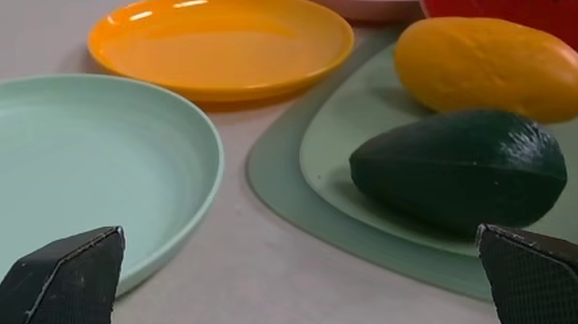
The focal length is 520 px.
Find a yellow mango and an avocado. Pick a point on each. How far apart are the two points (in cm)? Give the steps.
Yellow mango: at (458, 63), depth ≈ 27.9 cm
Avocado: at (458, 170), depth ≈ 20.3 cm
Offset in the image plane ≈ 6.9 cm
Depth offset = 27.9 - 20.3 = 7.6 cm
Distance = √(offset in the image plane² + depth offset²) = √(6.9² + 7.6²) = 10.3 cm
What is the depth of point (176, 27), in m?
0.420
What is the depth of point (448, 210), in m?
0.211
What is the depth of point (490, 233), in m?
0.096
